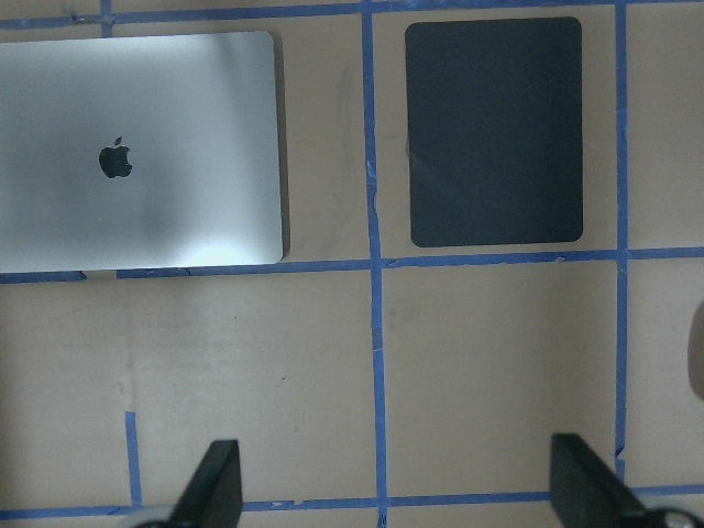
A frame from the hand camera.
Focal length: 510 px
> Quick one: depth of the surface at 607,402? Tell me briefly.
50.7cm or so.
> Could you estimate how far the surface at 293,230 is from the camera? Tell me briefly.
Roughly 49.2cm.
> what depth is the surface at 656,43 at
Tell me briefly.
Somewhere near 48.0cm.
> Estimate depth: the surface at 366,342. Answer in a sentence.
It's 50.1cm away.
